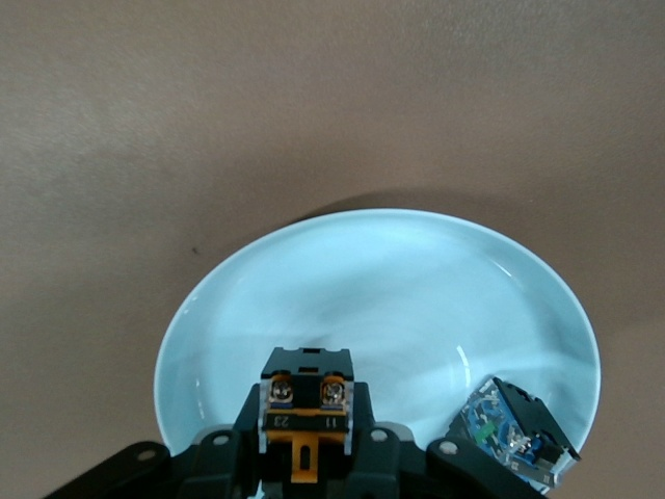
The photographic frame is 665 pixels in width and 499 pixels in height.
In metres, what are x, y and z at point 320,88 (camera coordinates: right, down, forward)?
(-0.006, -0.061, 0.147)

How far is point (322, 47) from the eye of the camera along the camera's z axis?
142 millimetres

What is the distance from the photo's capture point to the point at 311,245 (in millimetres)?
168

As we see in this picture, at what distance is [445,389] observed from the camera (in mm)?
196

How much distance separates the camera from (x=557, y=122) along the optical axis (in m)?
0.150

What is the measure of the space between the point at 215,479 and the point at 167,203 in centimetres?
11.1

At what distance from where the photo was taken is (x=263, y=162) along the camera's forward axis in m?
0.158

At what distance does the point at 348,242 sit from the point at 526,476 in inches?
4.69

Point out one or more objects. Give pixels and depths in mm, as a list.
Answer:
- orange switch [307,411]: 117 mm

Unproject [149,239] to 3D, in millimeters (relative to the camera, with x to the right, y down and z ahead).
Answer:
(-80, -6, 171)

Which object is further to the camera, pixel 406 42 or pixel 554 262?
pixel 554 262

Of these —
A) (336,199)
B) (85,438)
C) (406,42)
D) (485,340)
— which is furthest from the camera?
(85,438)

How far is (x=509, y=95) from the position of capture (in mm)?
147

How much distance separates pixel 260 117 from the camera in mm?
152

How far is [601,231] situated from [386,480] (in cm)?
13.9

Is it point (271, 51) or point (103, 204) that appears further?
point (103, 204)

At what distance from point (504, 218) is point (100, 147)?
0.539 feet

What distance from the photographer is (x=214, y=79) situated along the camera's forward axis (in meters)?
0.147
